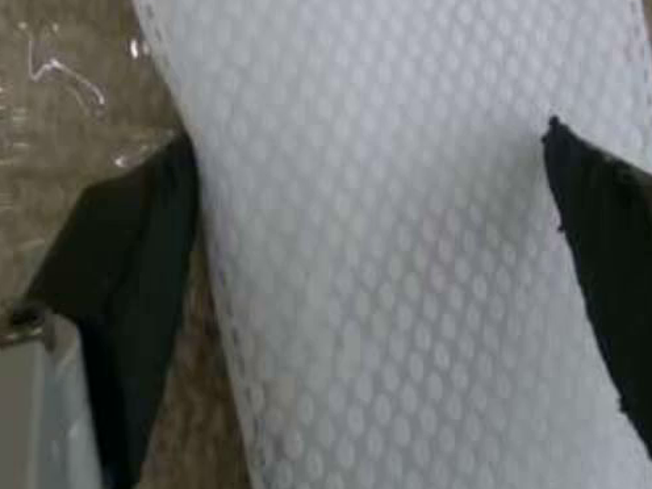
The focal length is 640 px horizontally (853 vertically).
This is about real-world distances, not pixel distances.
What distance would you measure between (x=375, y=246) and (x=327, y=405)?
0.076 ft

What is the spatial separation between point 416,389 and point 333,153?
0.04 m

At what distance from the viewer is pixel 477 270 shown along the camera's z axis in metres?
0.12

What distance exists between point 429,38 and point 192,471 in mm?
77

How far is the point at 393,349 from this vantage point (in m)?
0.12

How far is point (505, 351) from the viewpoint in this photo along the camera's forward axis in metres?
0.12

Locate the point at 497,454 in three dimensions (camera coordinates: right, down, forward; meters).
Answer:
(0.032, 0.029, 0.121)

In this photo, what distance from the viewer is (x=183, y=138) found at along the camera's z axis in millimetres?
119

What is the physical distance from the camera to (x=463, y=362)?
0.399 ft

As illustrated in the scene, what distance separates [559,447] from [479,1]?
0.222 feet

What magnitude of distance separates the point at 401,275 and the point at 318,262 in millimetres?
16

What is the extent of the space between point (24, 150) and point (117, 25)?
0.083 ft

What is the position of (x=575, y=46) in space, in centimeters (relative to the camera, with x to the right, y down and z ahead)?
(5.2, -3.1, 13.2)

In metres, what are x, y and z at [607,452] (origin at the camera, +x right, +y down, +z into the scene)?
(0.054, 0.030, 0.125)

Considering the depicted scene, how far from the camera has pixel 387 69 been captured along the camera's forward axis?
12.3 cm

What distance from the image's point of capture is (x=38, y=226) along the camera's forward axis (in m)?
0.12

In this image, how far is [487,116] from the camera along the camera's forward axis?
4.98 inches

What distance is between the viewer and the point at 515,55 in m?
0.13
